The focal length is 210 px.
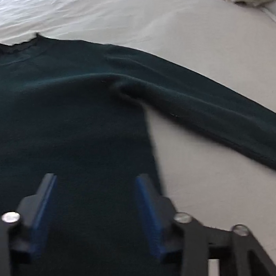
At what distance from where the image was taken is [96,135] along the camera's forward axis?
0.830ft

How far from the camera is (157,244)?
0.251 feet

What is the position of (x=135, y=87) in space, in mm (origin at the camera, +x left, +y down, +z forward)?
(2, -69, 282)

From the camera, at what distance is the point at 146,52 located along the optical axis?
0.360 metres

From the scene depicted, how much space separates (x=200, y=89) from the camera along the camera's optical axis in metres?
0.306

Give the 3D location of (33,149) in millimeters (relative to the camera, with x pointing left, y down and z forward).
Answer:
(128, 16, 235)

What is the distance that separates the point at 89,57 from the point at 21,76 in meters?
0.129

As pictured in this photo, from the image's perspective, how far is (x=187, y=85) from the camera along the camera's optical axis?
31.2 centimetres

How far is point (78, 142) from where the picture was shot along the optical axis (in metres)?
0.245

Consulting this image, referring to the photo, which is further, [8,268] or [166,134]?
[166,134]

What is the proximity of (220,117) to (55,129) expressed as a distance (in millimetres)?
220

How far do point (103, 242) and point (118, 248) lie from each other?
0.052 ft

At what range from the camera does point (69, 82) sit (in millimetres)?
297

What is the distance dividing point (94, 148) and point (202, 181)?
13.4 centimetres

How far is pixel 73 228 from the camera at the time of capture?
18.7 cm

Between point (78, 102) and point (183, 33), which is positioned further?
point (183, 33)

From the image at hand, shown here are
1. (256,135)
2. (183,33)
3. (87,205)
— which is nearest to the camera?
(87,205)
